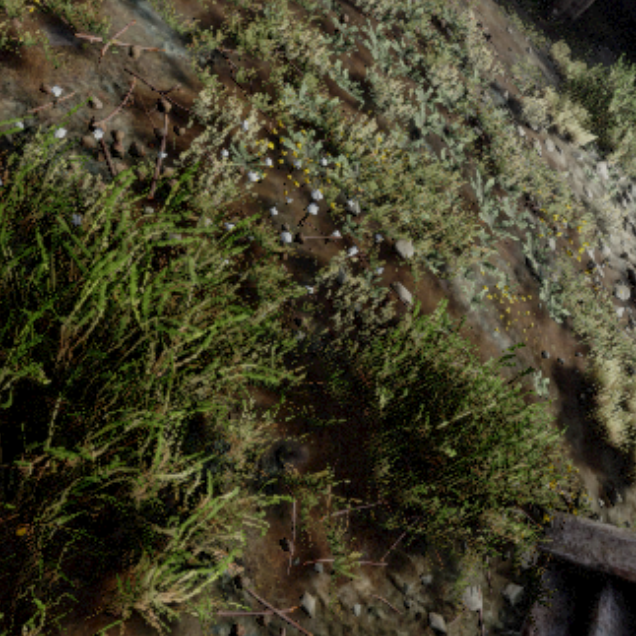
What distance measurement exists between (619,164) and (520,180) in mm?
2480

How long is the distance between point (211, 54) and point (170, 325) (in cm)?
215

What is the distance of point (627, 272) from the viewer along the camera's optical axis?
5.79 metres

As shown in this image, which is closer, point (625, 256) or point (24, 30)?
point (24, 30)

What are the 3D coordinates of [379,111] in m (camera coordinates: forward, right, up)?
(4.68, 0.47, 1.47)

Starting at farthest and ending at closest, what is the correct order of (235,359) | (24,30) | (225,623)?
(24,30), (235,359), (225,623)

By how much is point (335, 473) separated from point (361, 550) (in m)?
0.37

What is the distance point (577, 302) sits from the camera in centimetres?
497

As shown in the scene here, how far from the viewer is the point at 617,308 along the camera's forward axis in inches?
206

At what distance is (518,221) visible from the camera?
5.01 metres

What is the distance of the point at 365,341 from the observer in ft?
10.9

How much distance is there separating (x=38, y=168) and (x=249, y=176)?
1.03 metres

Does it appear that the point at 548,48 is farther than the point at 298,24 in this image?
Yes

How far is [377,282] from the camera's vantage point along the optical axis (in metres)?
3.75

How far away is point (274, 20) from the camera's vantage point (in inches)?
171

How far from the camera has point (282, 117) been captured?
158 inches

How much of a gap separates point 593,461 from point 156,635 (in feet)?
9.96

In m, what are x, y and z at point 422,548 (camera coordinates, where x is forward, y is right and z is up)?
(2.90, 0.51, -1.11)

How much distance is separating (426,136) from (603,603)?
352cm

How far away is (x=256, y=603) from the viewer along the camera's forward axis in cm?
238

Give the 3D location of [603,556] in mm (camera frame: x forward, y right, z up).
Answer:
(3142, 1546, -1284)

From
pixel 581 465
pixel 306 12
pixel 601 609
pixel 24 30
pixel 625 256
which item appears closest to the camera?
pixel 601 609

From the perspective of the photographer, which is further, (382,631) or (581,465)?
(581,465)
